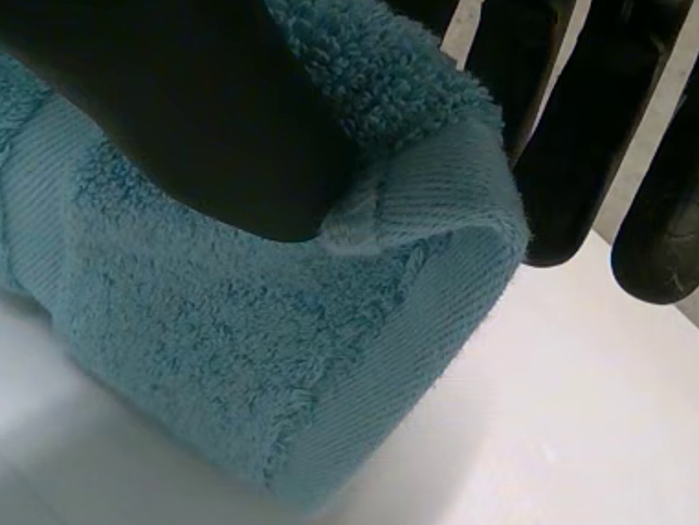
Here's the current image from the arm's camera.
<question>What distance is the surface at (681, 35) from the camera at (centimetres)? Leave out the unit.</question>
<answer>56.1</answer>
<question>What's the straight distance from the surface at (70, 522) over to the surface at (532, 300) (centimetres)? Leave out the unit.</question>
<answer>31.0</answer>
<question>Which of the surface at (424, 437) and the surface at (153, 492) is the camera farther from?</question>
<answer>surface at (424, 437)</answer>
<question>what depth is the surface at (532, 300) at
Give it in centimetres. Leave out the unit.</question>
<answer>42.5</answer>
